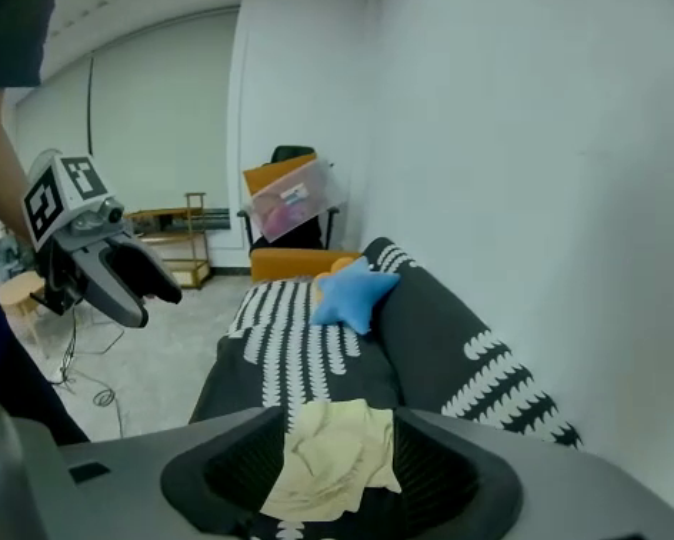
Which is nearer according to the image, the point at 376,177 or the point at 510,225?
the point at 510,225

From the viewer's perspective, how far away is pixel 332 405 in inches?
18.49

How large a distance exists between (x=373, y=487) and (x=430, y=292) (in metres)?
0.499

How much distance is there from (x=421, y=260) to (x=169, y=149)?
7.254ft

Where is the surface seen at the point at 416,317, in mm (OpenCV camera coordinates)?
(225, 132, 577)

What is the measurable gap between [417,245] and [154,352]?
4.853 ft

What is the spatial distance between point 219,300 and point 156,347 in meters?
0.599

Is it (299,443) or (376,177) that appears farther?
(376,177)

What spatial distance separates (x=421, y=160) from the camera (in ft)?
2.439

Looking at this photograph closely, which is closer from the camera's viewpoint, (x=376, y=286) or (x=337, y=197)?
(x=376, y=286)

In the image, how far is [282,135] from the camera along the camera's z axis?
154.0cm

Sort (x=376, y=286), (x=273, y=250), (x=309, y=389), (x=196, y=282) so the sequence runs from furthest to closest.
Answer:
(x=196, y=282)
(x=273, y=250)
(x=376, y=286)
(x=309, y=389)

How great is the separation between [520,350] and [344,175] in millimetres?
1620

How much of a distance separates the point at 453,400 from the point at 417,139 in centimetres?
88.0

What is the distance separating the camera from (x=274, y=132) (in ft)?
5.018

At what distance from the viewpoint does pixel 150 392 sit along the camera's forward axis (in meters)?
0.744

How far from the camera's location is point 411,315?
1.964 feet

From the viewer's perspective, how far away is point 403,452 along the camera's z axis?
2.71 inches

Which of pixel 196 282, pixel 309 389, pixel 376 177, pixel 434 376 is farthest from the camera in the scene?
pixel 196 282

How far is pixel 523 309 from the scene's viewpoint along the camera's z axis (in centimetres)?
32.1

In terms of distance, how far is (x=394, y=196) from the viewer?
3.253 feet

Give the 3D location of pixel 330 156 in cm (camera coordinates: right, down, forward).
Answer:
(-4.8, -87.3, 159.3)

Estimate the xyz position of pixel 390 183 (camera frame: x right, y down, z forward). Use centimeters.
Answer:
(26.7, -44.0, 105.8)
